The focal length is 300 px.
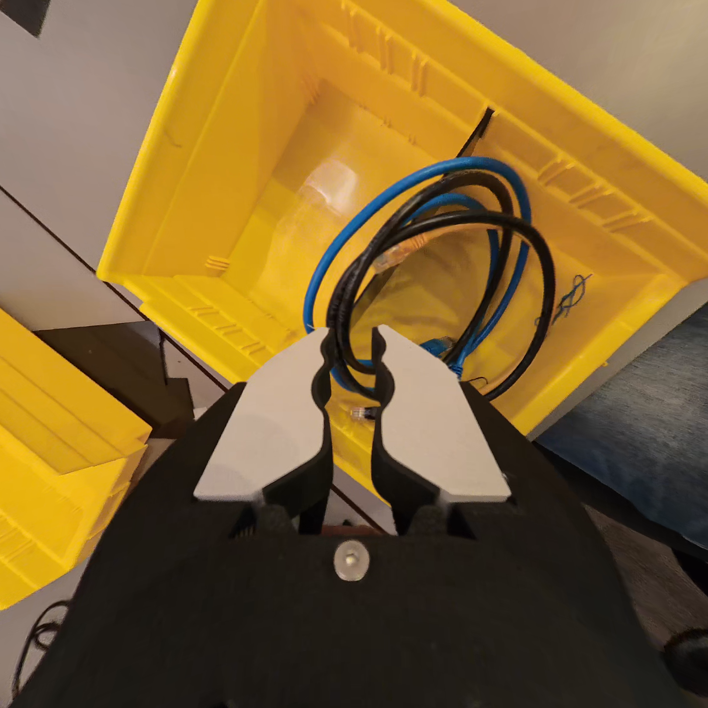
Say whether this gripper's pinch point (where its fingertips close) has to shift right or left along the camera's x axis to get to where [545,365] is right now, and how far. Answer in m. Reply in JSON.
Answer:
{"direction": "right", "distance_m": 0.138}

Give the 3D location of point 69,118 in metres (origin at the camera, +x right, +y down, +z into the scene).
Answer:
(-0.271, -0.224, 0.283)

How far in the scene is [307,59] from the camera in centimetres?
20.7

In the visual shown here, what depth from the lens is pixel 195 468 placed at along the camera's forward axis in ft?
0.223

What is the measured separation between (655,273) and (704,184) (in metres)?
0.069

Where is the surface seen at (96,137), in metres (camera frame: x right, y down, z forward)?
(-0.243, -0.205, 0.281)

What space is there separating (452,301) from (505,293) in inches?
1.57

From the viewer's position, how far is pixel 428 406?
0.277ft

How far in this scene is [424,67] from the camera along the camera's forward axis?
158mm

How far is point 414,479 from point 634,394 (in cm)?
29.3

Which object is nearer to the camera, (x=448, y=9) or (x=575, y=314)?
(x=448, y=9)

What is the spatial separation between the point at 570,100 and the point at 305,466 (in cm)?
17.8

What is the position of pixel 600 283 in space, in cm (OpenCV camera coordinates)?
(17.9, -5.1, 21.5)

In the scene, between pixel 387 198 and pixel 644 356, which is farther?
pixel 644 356

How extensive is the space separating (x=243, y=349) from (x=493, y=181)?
18.4 centimetres

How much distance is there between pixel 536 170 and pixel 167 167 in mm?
217

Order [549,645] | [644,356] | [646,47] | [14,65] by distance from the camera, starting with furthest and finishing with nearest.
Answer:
1. [14,65]
2. [644,356]
3. [646,47]
4. [549,645]

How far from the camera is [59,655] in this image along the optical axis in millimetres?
43

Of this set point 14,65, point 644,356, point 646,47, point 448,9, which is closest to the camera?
point 448,9

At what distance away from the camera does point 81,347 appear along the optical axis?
0.344 m

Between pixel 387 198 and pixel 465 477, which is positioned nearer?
pixel 465 477

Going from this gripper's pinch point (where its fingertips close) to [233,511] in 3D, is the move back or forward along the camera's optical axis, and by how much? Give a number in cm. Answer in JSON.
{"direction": "back", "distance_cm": 8.3}

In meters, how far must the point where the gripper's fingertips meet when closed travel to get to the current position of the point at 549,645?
0.117

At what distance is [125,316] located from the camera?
0.325m

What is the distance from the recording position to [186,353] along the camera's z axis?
0.323 metres

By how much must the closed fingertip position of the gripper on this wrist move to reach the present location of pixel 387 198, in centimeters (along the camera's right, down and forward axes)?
(1.7, -6.9, 0.9)

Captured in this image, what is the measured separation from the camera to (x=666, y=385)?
24.5 cm
